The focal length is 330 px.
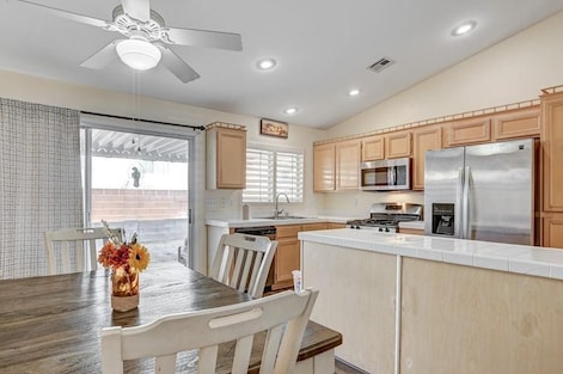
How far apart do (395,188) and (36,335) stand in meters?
3.89

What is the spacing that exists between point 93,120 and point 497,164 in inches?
155

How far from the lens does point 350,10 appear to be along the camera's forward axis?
9.29ft

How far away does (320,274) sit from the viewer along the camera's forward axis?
242 centimetres

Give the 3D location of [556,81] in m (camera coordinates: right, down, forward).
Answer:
(2.70, -1.03, 3.39)

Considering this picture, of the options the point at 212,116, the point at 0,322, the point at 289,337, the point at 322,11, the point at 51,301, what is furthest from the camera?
the point at 212,116

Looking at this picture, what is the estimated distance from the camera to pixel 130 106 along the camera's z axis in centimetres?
360

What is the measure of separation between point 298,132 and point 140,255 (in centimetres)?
415

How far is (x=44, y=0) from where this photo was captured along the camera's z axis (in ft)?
7.21

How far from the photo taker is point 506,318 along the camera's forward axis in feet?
5.17

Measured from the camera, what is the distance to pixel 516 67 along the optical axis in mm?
3646

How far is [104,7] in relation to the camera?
2326 millimetres

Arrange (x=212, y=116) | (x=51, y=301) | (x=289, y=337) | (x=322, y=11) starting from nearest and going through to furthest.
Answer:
(x=289, y=337), (x=51, y=301), (x=322, y=11), (x=212, y=116)

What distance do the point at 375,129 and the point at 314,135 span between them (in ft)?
3.30

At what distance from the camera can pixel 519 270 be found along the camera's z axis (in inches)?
59.8

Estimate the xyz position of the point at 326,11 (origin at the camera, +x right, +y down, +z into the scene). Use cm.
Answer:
(37, -146, 280)

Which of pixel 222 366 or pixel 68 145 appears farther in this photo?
pixel 68 145

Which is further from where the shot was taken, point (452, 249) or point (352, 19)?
point (352, 19)

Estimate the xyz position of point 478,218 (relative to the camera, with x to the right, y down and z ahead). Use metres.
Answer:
(1.85, 0.30, 3.17)

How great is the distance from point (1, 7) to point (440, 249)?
3.22 meters

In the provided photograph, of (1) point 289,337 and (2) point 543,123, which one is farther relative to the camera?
(2) point 543,123

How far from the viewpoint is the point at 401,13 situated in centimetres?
300

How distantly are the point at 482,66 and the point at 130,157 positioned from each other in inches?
162
